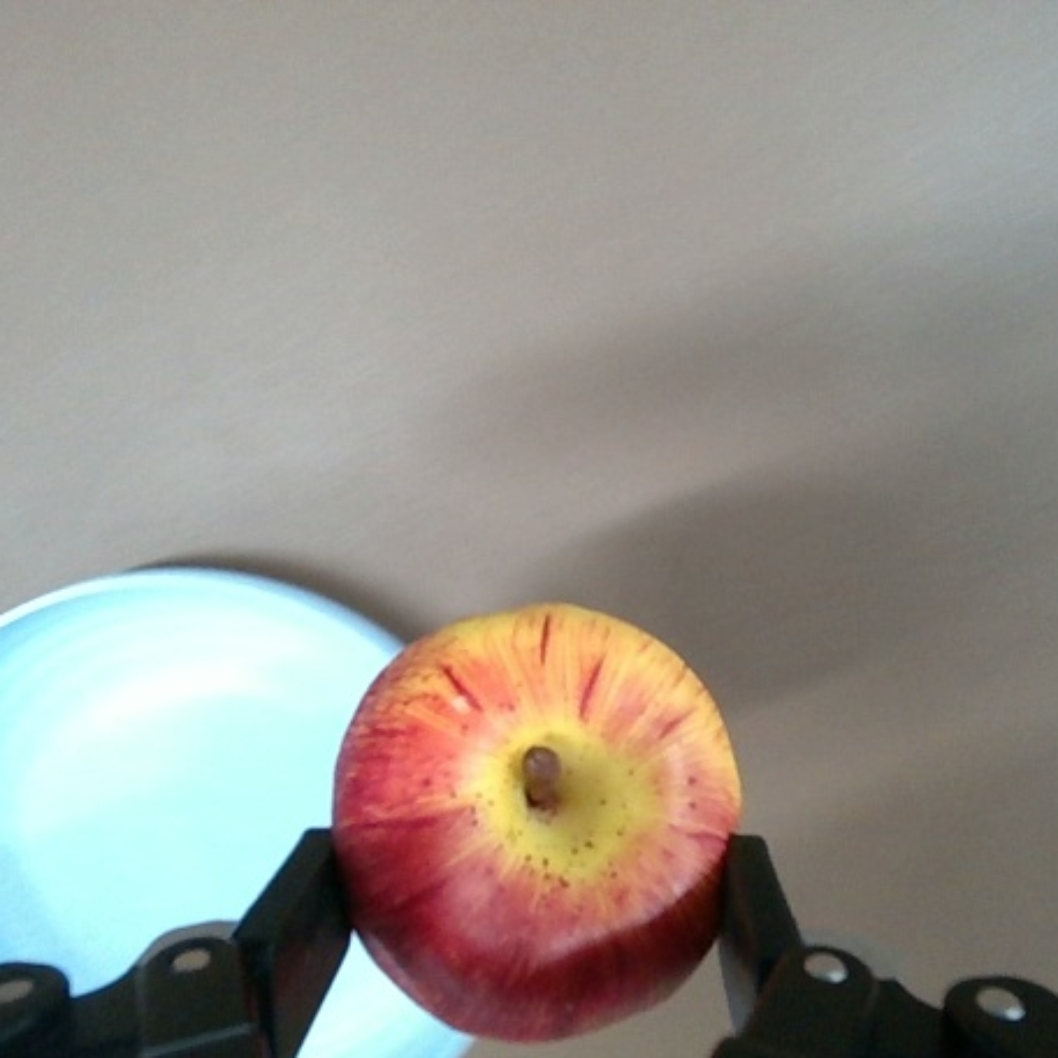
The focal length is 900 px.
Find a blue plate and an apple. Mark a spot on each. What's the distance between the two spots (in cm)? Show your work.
Blue plate: pixel (52, 790), depth ≈ 28.7 cm
Apple: pixel (539, 820), depth ≈ 13.7 cm
Gap across the image ≈ 16.9 cm
Depth gap = 28.7 - 13.7 = 15.0 cm
Total distance = √(gap across the image² + depth gap²) = √(16.9² + 15.0²) = 22.6 cm
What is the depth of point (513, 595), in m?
0.292
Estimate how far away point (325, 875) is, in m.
0.143
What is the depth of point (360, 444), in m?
0.281
